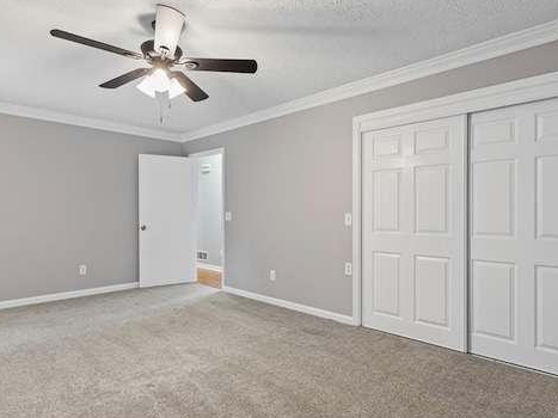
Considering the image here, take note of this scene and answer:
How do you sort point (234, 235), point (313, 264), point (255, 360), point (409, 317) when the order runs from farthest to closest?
1. point (234, 235)
2. point (313, 264)
3. point (409, 317)
4. point (255, 360)

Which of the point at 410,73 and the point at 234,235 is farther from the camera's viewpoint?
the point at 234,235

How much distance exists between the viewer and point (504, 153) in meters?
2.91

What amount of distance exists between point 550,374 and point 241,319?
8.53 feet

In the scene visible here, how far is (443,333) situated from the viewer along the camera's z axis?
3214 mm

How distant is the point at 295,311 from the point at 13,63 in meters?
3.67

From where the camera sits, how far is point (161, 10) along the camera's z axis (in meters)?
2.17

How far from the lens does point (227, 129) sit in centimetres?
519

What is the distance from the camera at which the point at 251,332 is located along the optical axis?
138 inches

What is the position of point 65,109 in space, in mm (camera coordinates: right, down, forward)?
(-2667, -1242, 4408)

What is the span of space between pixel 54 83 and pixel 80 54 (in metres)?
0.90

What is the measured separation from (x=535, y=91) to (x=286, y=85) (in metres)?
2.05

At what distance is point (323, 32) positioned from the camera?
265cm

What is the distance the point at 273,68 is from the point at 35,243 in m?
3.62

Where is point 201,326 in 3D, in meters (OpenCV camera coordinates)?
(-0.79, 1.18, 3.65)

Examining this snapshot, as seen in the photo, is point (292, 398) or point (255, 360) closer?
point (292, 398)

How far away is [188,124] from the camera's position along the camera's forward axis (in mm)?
5274

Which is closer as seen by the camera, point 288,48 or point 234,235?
point 288,48

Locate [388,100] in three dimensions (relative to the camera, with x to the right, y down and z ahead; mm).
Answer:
(1030, -1025, 3548)

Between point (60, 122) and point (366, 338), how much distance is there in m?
4.48

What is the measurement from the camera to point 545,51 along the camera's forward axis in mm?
2710

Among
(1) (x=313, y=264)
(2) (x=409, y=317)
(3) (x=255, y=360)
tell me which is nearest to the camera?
(3) (x=255, y=360)

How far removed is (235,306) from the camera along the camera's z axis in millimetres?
4440
